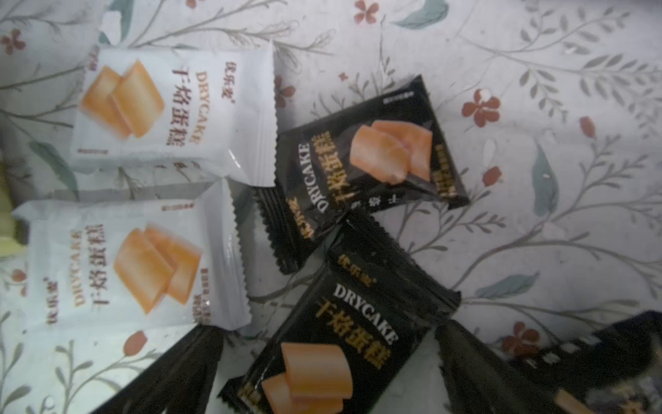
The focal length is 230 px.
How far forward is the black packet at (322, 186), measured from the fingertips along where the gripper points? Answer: approx. 0.021 m
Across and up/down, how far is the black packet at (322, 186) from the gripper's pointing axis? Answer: left by 0.003 m; up by 0.053 m
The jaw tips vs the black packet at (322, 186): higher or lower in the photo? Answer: lower
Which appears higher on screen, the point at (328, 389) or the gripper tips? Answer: the gripper tips
